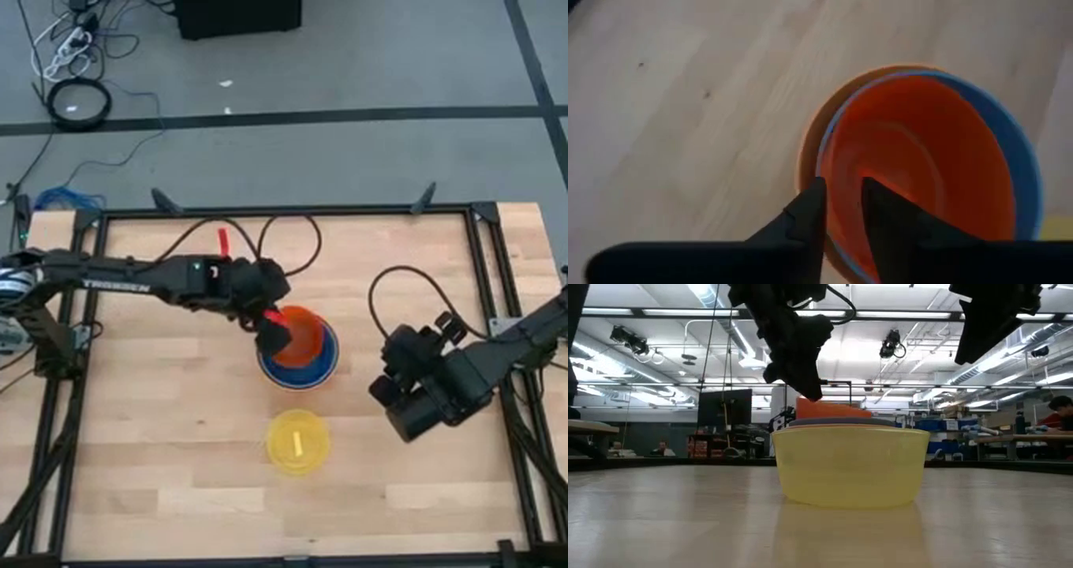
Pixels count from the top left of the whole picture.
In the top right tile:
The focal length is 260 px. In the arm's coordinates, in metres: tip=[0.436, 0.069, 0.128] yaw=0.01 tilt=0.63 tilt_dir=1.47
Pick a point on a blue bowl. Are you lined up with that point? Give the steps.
Blue bowl: at (1021, 150)
Spot straight below the gripper: (823, 203)
Error right in the image ≈ 0.135 m
Error up in the image ≈ 0.033 m
Image right, in the arm's axes = (cos(yaw), sin(yaw)) = (cos(0.01), sin(0.01)) = (1.000, 0.010)
Image up, in the arm's axes = (-sin(yaw), cos(yaw)) = (-0.010, 1.000)
Move = error right × image right + error up × image up = 0.135 × (1.000, 0.010) + 0.033 × (-0.010, 1.000) = (0.135, 0.034) m
Target = tip + move = (0.436, 0.069) + (0.135, 0.034) = (0.571, 0.103) m
Distance to move = √(0.135² + 0.034²) = 0.139 m
Lined up (within 0.02 m)? 0.139 ≥ 0.02, so no
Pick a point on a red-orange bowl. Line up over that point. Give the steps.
Red-orange bowl: at (914, 150)
Spot straight below the gripper: (823, 203)
Error right in the image ≈ 0.076 m
Error up in the image ≈ 0.043 m
Image right, in the arm's axes = (cos(yaw), sin(yaw)) = (cos(0.01), sin(0.01)) = (1.000, 0.010)
Image up, in the arm's axes = (-sin(yaw), cos(yaw)) = (-0.010, 1.000)
Move = error right × image right + error up × image up = 0.076 × (1.000, 0.010) + 0.043 × (-0.010, 1.000) = (0.076, 0.044) m
Target = tip + move = (0.436, 0.069) + (0.076, 0.044) = (0.512, 0.113) m
Distance to move = √(0.076² + 0.044²) = 0.088 m
Lined up before the move (within 0.02 m)? 0.088 ≥ 0.02, so no
